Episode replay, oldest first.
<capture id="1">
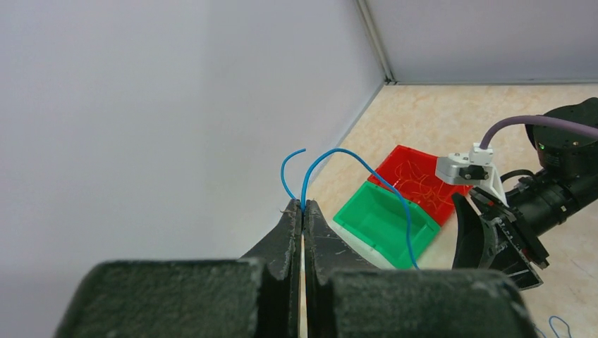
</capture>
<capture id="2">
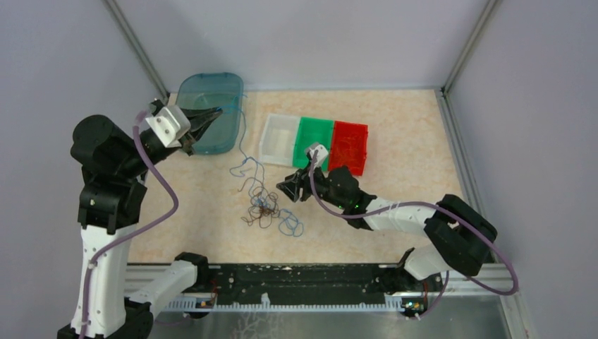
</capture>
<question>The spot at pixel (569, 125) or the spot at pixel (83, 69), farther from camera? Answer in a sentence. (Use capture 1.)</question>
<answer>As for the spot at pixel (569, 125) and the spot at pixel (83, 69), the farther away is the spot at pixel (83, 69).</answer>
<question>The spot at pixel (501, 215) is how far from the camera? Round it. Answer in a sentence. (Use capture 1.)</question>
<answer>The depth of the spot at pixel (501, 215) is 31 cm.</answer>
